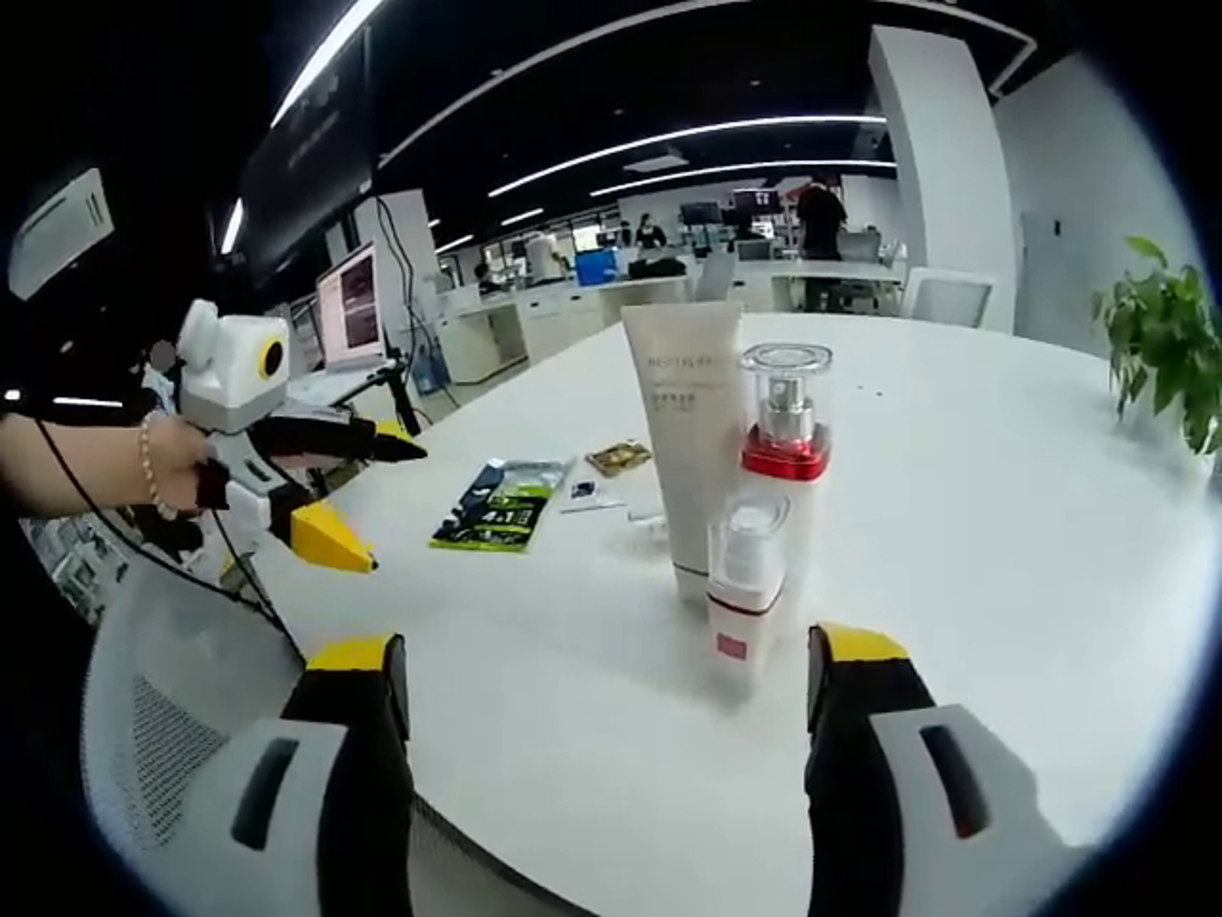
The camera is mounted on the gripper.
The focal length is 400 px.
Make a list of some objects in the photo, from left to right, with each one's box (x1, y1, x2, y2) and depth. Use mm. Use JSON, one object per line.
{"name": "computer monitor", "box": [317, 243, 386, 369], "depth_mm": 684}
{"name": "black and green packet", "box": [430, 458, 567, 552], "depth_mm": 401}
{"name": "blue box", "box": [575, 248, 619, 287], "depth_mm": 2760}
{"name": "gold snack packet", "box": [586, 441, 651, 478], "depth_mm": 452}
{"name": "white squeeze tube", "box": [622, 302, 743, 609], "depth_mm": 179}
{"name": "computer monitor", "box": [680, 203, 722, 225], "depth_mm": 4660}
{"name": "white chair", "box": [693, 252, 737, 302], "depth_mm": 2031}
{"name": "red and white bottle", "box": [706, 495, 789, 690], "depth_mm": 143}
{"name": "computer monitor", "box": [733, 189, 783, 216], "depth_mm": 4122}
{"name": "red and white bottle", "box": [741, 344, 832, 629], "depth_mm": 157}
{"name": "white chair", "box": [838, 231, 882, 264], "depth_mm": 2830}

